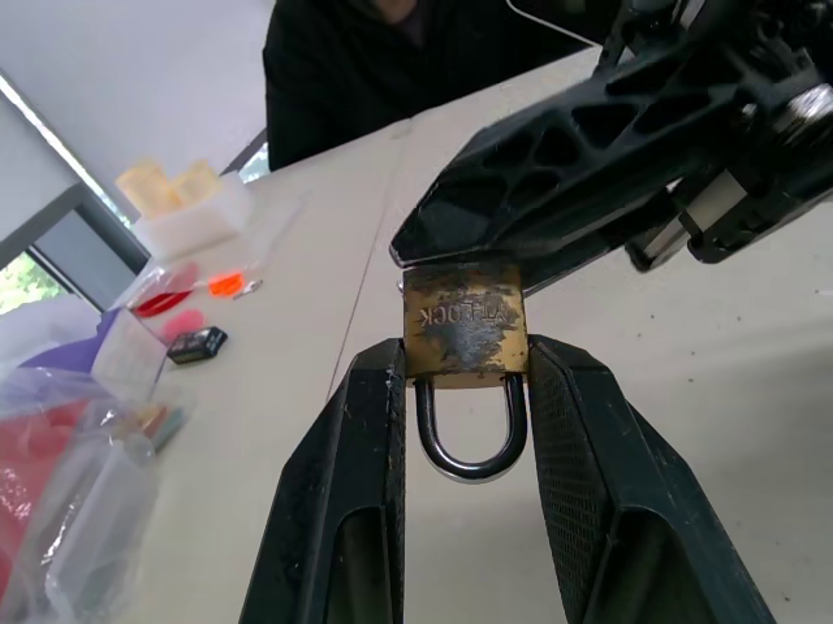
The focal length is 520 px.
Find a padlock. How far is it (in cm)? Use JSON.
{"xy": [464, 308], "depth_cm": 10.0}
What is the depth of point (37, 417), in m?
0.312
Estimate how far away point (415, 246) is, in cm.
10.5
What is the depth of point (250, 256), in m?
0.569
